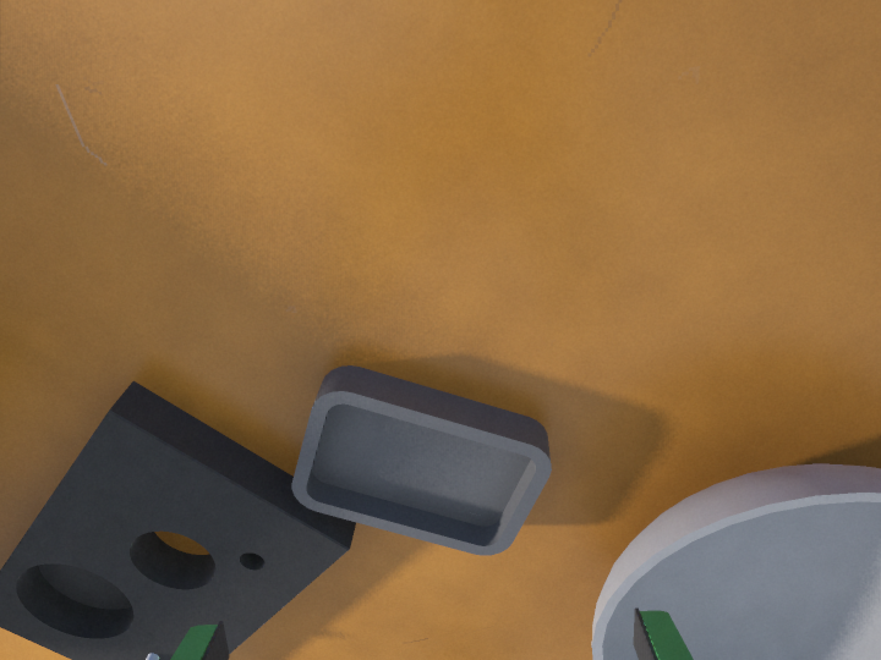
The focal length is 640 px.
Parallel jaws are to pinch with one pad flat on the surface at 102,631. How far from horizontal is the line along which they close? Approximately 0°
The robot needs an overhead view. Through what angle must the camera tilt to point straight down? Approximately 31°
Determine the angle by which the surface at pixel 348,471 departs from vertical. Approximately 90°
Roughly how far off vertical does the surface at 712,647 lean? Approximately 57°
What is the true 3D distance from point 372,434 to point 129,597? Approximately 112 millimetres
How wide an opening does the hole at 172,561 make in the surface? Approximately 28 millimetres
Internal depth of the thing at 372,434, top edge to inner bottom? Approximately 8 millimetres
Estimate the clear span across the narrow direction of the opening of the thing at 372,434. Approximately 40 millimetres
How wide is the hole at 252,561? Approximately 8 millimetres
